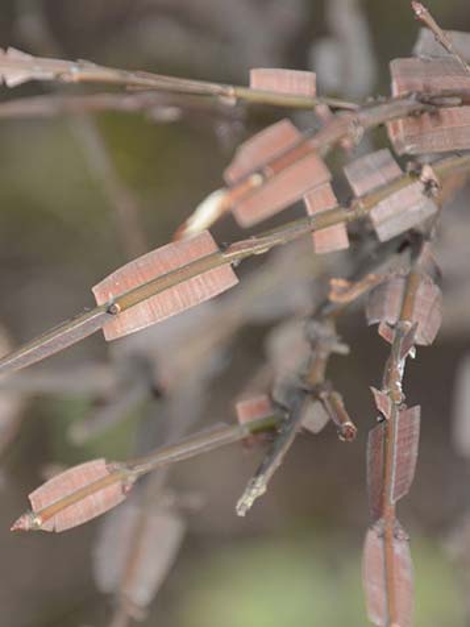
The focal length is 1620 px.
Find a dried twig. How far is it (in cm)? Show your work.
Location: (120, 480)
Edges: (12, 527), (281, 416)
Size in the image = sqrt((281 - 12)^2 + (527 - 416)^2) = 291 px
Physical size ≈ 5.1 cm
Depth = focal length * physical size / size in the image = 1620 * 5.1 / 291 = 28.4 cm
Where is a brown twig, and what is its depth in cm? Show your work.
Location: (149, 465)
Edges: (12, 526), (278, 415)
Size in the image = sqrt((278 - 12)^2 + (526 - 415)^2) = 288 px
Physical size ≈ 5.1 cm
Depth = focal length * physical size / size in the image = 1620 * 5.1 / 288 = 28.7 cm
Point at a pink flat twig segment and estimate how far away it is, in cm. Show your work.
Location: (169, 295)
Edges: (103, 328), (228, 264)
Size in the image = sqrt((228 - 103)^2 + (328 - 264)^2) = 140 px
Physical size ≈ 2.3 cm
Depth = focal length * physical size / size in the image = 1620 * 2.3 / 140 = 26.6 cm
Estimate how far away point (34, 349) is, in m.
0.256
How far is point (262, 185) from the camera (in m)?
0.267
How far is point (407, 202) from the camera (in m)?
0.278
